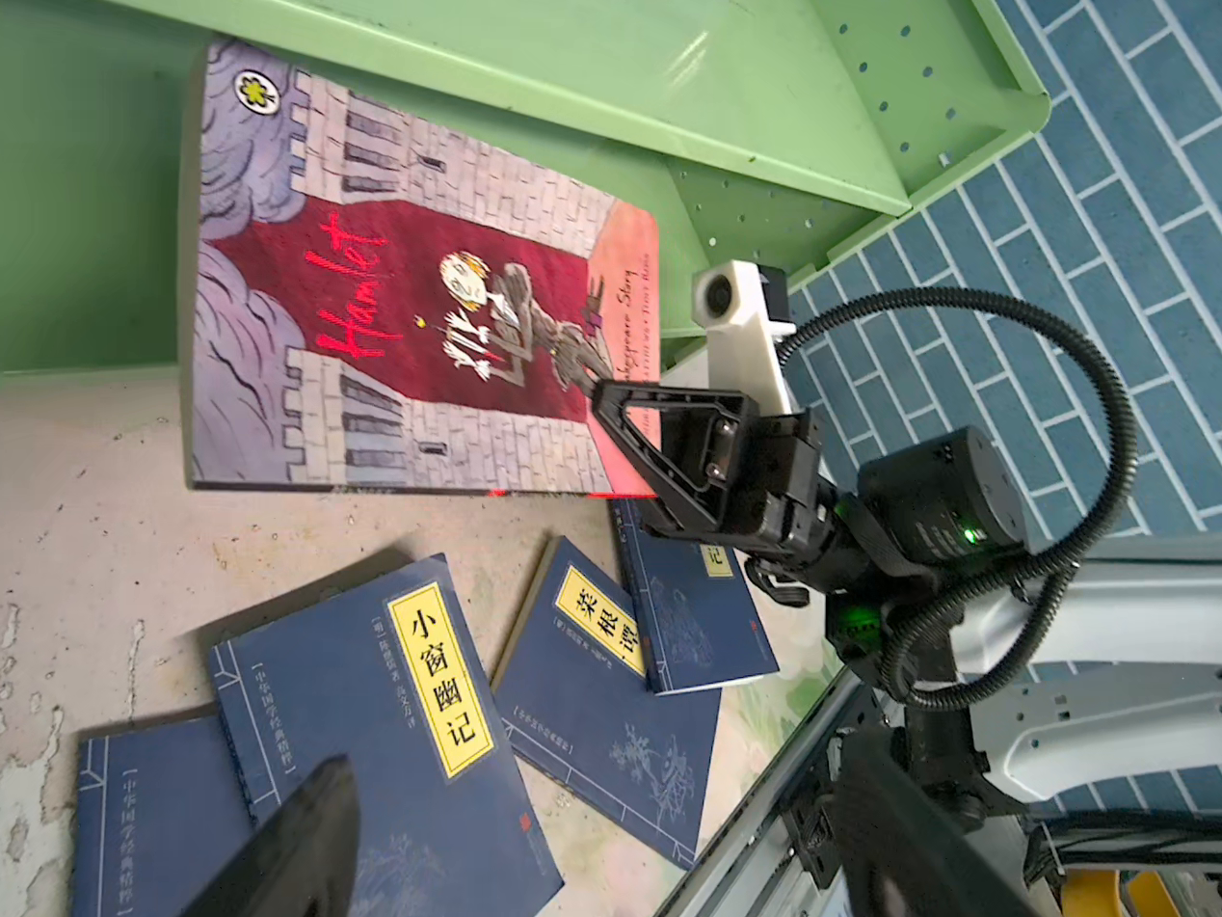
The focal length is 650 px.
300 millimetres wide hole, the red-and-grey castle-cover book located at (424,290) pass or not Yes.
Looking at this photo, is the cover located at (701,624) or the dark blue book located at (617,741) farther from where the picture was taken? The cover is farther.
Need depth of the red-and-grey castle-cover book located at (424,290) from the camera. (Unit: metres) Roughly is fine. 0.23 metres or so.
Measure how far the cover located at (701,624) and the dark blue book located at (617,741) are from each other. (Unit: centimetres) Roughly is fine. approx 11 centimetres
